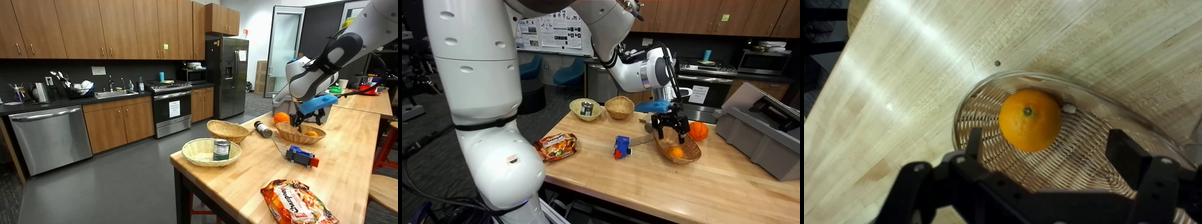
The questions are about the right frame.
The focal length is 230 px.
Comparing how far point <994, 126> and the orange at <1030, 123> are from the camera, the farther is point <994, 126>.
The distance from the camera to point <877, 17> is 28.4 cm.
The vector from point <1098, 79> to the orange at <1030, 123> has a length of 7.7 cm.
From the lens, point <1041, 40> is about 21.7 cm away.
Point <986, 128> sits 24.3 cm from the camera.
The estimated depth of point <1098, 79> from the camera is 20.8 cm.
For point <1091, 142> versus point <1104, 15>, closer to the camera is point <1104, 15>.
